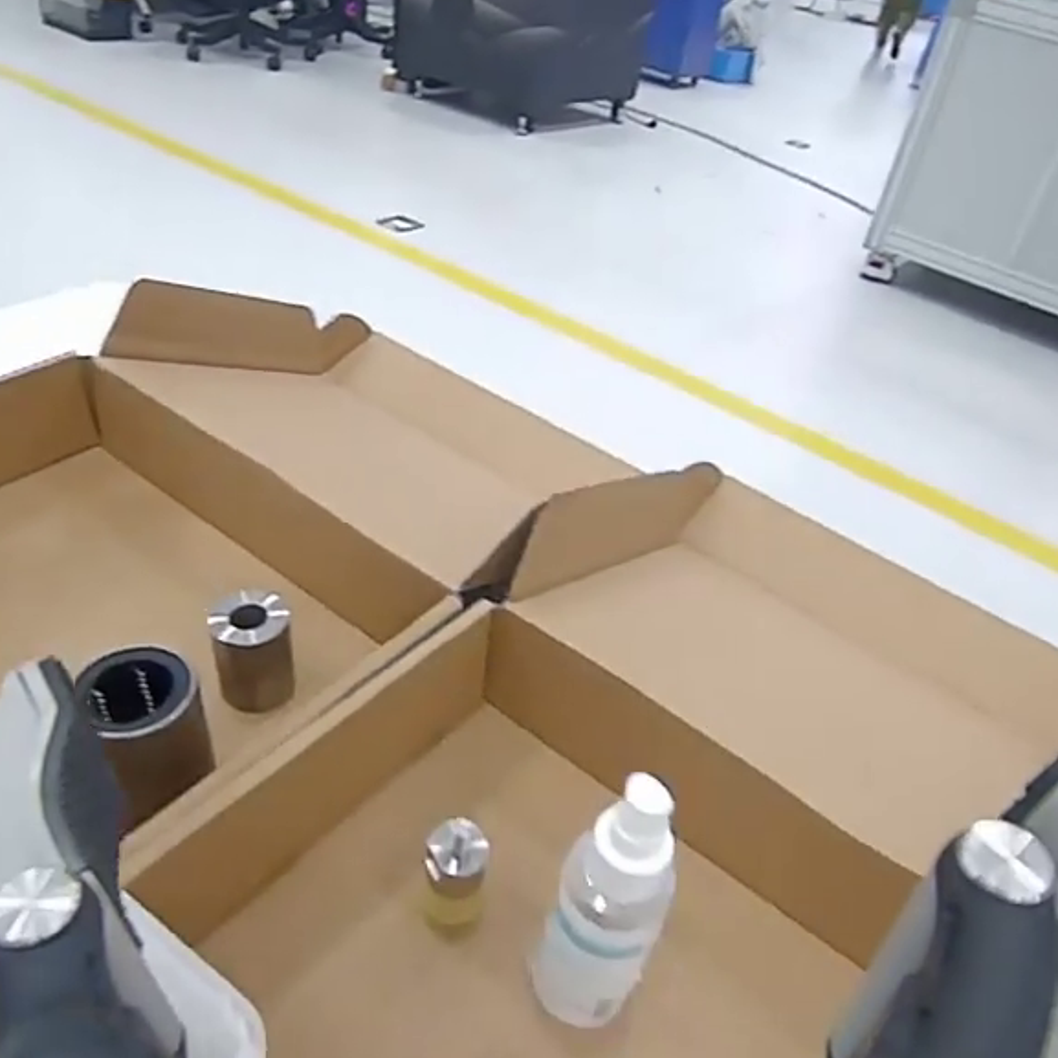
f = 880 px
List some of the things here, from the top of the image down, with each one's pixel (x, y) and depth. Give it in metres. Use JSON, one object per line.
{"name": "small metal cylinder", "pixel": [250, 631], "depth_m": 0.415}
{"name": "small metal cylinder", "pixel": [145, 708], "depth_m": 0.380}
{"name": "small metal cylinder", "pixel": [457, 851], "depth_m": 0.348}

